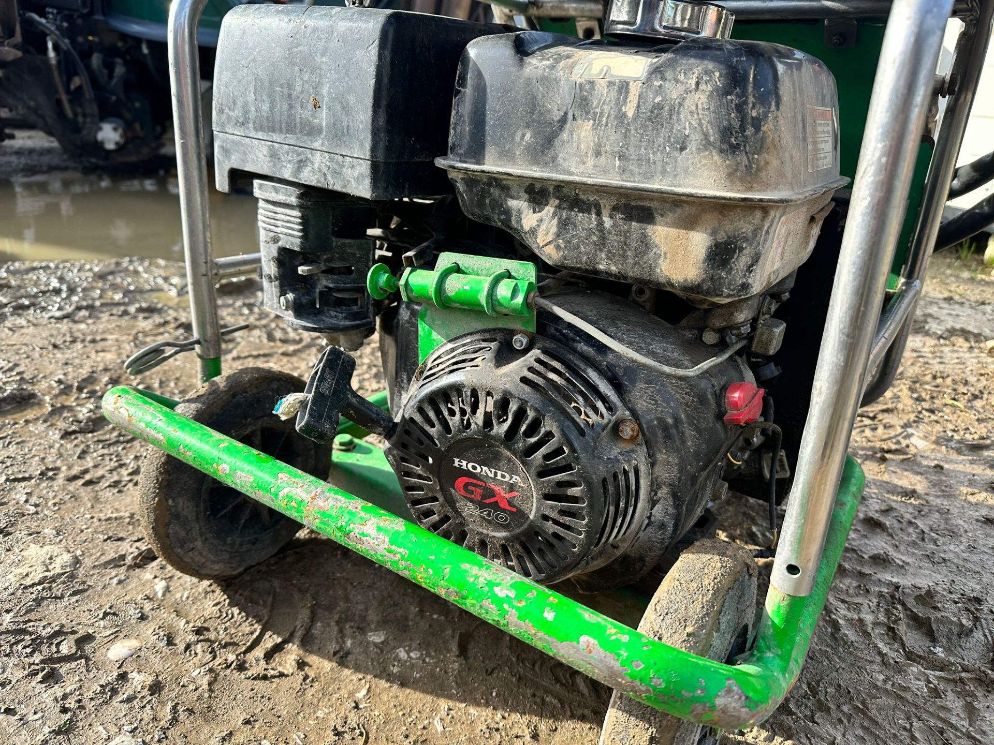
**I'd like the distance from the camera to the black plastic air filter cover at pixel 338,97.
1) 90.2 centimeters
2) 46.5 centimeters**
1)

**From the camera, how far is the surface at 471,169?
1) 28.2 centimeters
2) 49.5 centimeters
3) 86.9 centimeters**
3)

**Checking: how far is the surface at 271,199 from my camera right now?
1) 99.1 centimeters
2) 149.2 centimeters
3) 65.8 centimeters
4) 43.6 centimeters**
1)

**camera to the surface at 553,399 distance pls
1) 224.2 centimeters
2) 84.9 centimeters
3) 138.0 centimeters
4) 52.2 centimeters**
2)

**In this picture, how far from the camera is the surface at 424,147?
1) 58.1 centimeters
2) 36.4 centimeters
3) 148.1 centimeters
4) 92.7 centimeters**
4)

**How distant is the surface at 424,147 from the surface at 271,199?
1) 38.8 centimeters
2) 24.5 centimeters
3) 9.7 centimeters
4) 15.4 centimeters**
4)

